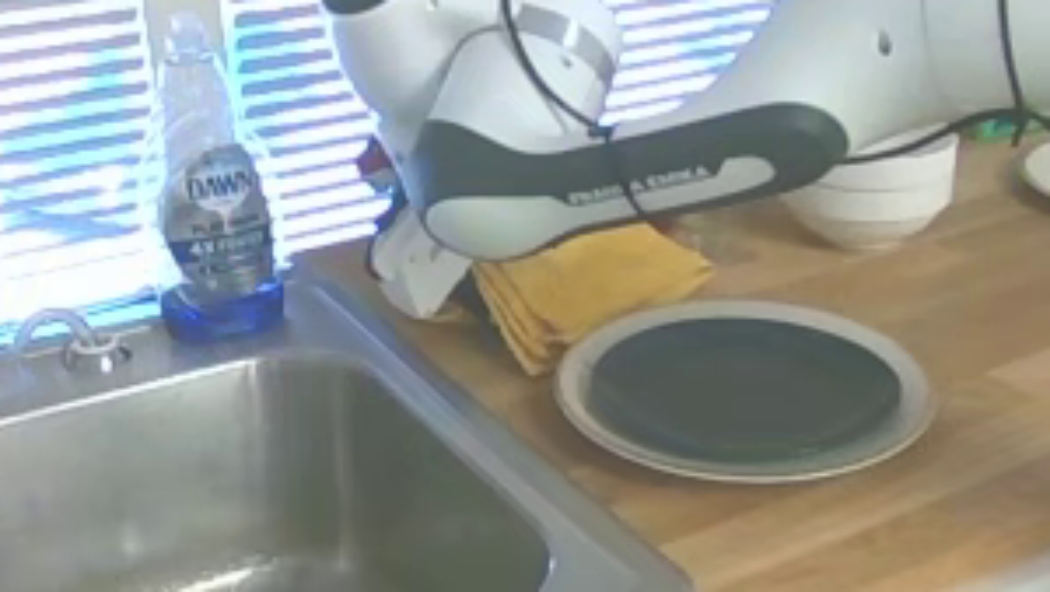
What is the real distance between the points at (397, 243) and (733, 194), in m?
0.285
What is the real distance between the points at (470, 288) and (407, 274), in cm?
9.7
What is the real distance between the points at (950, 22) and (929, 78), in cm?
3.2
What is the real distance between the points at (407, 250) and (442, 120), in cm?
16.5
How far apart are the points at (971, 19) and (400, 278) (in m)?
0.437
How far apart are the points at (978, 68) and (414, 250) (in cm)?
41.5
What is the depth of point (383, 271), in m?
0.942
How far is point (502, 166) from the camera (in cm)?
75.0
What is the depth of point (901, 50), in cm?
65.3
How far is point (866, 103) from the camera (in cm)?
67.4
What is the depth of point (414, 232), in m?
0.930
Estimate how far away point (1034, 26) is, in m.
0.615
